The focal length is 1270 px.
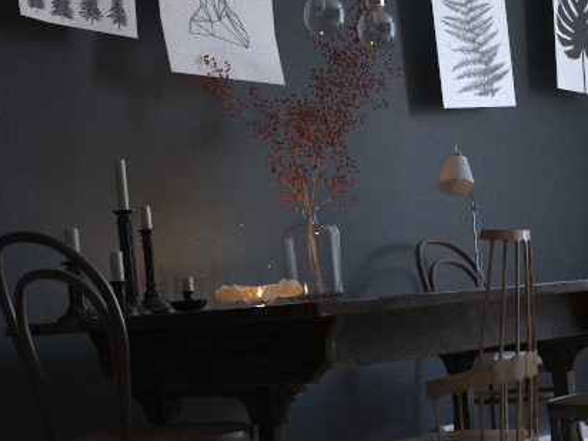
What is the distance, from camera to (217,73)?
13.0ft

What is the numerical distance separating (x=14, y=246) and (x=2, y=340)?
10.1 inches

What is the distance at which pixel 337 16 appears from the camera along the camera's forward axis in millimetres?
3446

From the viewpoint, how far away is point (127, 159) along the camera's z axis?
3.83 metres

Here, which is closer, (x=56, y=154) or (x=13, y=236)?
(x=13, y=236)

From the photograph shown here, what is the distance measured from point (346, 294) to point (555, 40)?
1621 mm

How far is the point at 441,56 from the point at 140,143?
1398mm

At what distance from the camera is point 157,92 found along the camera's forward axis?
155 inches

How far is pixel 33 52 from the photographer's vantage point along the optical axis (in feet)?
12.0

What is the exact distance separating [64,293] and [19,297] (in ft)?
2.55

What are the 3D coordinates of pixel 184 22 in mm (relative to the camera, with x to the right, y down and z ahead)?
(-316, -582, 3915)

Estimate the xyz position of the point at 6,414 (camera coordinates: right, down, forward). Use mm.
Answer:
(-762, 521, 3457)

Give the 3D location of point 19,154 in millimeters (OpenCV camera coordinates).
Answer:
(-735, -170, 3581)

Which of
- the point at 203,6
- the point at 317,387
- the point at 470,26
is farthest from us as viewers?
the point at 470,26

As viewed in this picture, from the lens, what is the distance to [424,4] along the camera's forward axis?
4877mm

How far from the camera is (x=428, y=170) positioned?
15.8 ft

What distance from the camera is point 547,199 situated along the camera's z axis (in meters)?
5.34

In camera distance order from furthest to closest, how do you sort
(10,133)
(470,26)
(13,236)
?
(470,26) > (10,133) > (13,236)

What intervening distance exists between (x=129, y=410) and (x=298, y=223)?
1.70 metres

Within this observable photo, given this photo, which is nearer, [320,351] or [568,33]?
[320,351]

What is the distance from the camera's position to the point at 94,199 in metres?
3.73

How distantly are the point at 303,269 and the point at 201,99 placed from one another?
2.05ft
